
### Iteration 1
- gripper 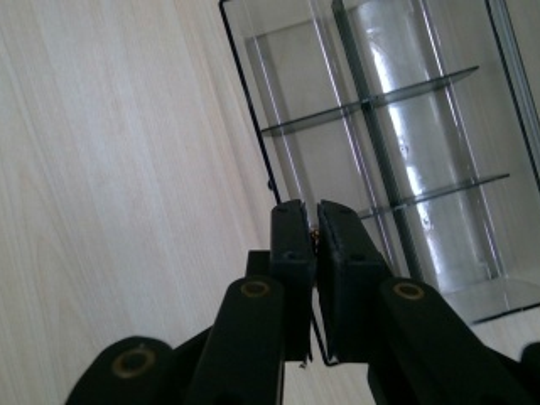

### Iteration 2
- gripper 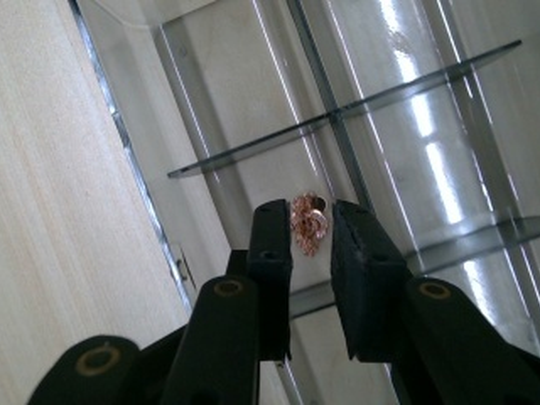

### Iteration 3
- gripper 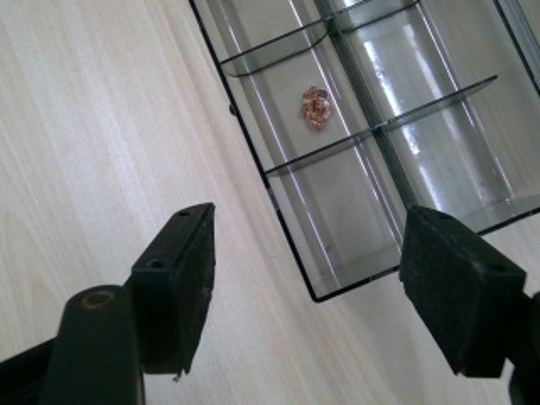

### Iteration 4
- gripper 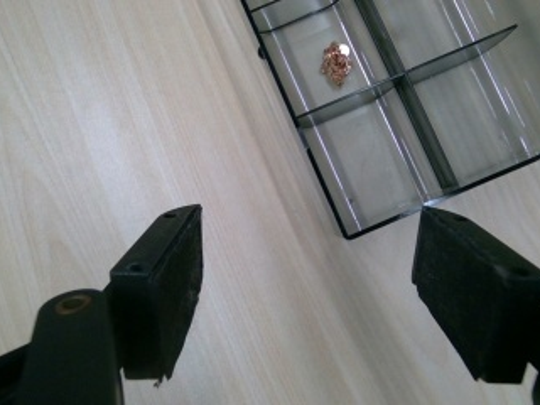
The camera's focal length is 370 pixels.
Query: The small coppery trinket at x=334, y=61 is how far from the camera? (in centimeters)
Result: 20.3
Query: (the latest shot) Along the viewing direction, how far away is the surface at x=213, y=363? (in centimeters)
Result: 19.7
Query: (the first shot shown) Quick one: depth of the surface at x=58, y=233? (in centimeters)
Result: 22.2
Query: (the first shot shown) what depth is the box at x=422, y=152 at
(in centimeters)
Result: 21.6
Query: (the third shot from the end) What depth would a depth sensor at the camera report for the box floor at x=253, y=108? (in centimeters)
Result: 14.4
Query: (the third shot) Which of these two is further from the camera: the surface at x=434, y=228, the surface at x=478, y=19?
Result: surface at x=478, y=19
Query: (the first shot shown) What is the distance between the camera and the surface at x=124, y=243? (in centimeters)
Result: 22.2
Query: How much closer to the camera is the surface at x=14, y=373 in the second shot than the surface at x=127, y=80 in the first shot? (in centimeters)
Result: 5.7
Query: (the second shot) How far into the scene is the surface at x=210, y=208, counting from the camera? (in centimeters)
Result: 14.9
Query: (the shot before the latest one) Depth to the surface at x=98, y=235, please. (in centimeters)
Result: 20.7
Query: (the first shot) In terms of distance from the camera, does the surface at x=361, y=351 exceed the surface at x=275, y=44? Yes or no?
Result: no
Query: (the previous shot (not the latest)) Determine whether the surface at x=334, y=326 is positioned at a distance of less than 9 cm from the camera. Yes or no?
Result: no
